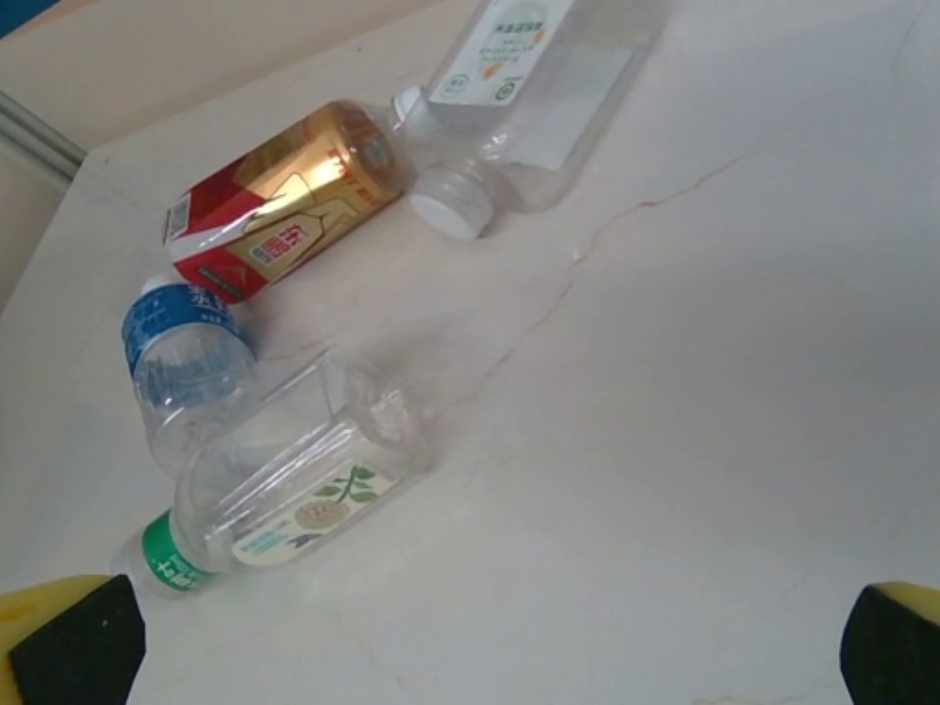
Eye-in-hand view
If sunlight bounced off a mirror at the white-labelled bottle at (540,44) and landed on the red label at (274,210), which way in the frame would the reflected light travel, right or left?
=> left
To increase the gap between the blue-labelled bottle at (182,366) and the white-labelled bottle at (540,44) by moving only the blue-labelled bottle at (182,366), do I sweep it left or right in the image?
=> left
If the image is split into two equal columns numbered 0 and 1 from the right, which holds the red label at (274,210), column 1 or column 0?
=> column 1
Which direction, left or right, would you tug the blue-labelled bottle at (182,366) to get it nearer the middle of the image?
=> right
